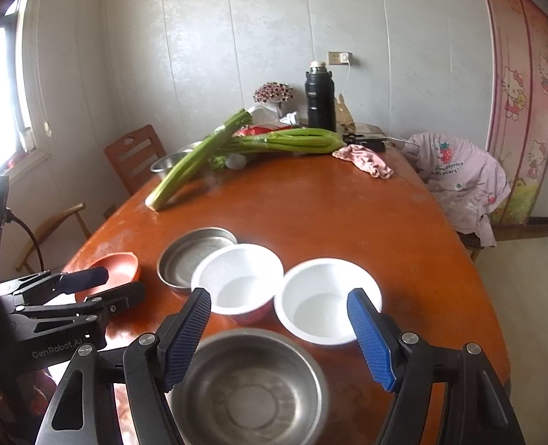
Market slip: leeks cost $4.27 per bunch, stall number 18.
Operator: Quick one: depth of the white bowls at (x=240, y=277)? [metres]
Robot: 0.316 m.
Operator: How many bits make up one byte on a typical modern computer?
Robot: Eight bits
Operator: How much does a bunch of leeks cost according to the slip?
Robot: $4.27 per bunch
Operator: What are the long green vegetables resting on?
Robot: The long green vegetables are on the table.
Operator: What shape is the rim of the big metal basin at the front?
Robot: Round
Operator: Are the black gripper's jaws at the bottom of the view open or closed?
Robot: The gripper is open.
